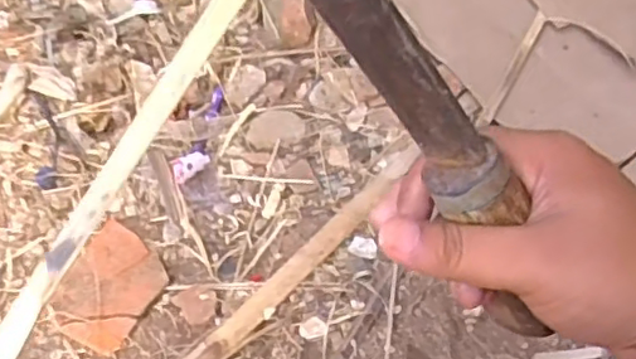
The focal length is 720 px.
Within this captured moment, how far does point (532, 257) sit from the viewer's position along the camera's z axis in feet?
0.884

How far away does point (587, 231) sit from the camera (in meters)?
0.272

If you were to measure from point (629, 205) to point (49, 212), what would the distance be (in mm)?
830

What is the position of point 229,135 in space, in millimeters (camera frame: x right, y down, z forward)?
(-123, -60, 1014)

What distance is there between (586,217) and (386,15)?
111 millimetres

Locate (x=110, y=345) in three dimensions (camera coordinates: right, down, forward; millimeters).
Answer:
(-246, 197, 845)

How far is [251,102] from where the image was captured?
1.037 metres

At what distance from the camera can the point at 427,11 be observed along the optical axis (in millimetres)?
1087

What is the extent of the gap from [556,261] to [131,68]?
88.9 centimetres

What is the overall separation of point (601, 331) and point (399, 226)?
0.084 metres

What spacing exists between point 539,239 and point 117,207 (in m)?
0.777

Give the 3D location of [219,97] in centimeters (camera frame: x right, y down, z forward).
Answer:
(-14.1, -11.6, 104.5)

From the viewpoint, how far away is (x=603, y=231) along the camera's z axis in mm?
272

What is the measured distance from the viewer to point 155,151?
3.264ft

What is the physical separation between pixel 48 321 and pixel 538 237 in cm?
74.1

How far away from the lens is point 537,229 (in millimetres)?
274

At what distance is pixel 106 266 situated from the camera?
914mm

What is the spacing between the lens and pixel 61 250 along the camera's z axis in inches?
11.98
